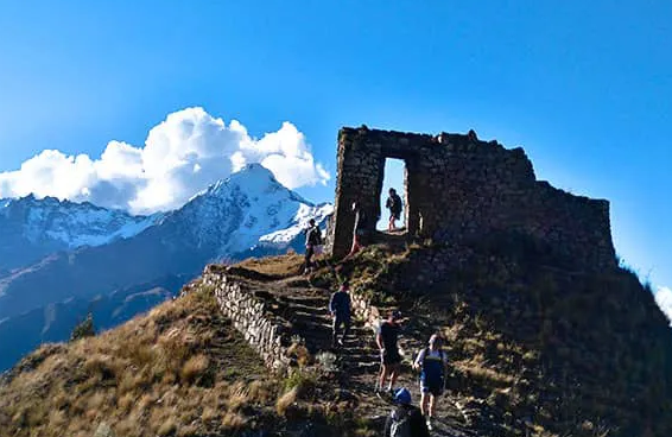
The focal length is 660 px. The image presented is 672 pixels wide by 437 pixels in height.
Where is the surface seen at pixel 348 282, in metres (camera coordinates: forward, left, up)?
(24.49, -0.45, -2.35)

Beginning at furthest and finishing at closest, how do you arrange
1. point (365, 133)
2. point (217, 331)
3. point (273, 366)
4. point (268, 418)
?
point (365, 133), point (217, 331), point (273, 366), point (268, 418)

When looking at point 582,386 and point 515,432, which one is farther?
point 582,386

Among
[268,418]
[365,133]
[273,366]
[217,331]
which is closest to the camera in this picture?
[268,418]

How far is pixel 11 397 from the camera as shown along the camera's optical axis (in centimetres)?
1888

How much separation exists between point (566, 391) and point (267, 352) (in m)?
8.52

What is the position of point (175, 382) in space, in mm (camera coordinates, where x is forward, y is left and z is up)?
(17737, 4388, -4490)

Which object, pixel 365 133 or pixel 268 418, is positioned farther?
pixel 365 133

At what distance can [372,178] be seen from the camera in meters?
27.1

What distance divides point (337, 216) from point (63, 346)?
11871mm

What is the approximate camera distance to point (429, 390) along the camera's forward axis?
49.2 feet

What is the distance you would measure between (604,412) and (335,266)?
36.6ft

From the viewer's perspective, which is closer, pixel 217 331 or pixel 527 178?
pixel 217 331

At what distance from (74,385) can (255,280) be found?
30.6ft

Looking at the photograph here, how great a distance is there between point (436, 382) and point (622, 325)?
39.8 feet

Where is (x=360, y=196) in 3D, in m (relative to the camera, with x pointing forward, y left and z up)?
(27.07, -0.97, 0.87)

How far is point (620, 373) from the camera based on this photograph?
21076 millimetres

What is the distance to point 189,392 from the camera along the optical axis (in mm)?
16648

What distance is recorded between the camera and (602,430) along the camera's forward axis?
16866mm

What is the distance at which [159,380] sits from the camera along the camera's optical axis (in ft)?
59.5

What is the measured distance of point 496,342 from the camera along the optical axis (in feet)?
67.2

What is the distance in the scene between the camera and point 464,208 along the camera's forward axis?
27342 mm

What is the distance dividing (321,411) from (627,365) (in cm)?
1174
